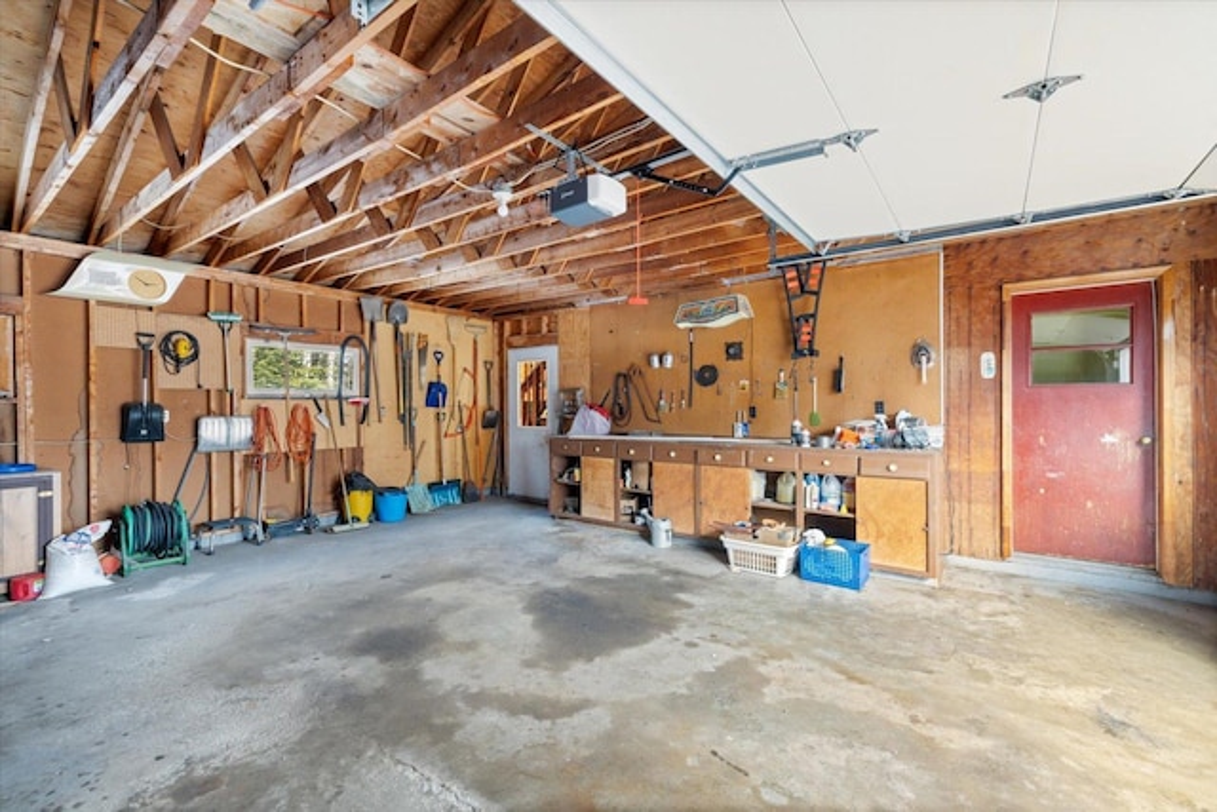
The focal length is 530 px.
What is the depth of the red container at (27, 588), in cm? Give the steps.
Opposite edges: (7, 587), (43, 587)
Real size ~ 25.6 cm
Apparent size = 43 - 7 = 36 px
Distance = focal length * real size / apparent size = 530 * 25.6 / 36 = 376.9 cm
